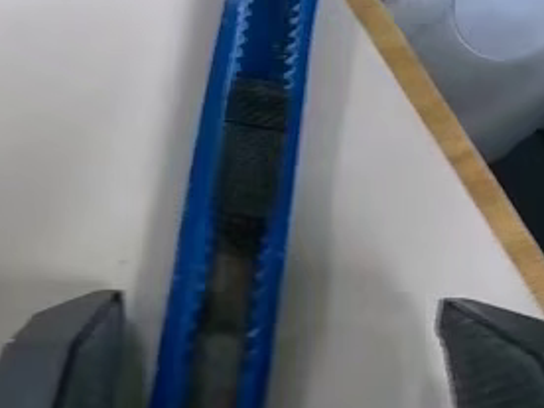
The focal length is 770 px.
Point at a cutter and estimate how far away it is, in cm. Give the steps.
Position in the image: (241, 182)
Edges: (173, 288), (276, 303)
Apparent span = √((276 - 173)² + (303 - 288)²) = 104 px
Actual span ≈ 1.4 cm
Depth = focal length × actual span / apparent span = 770 × 1.4 / 104 = 10.4 cm
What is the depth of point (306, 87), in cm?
11.4
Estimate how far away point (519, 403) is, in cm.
8.2
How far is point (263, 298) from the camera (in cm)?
10.2
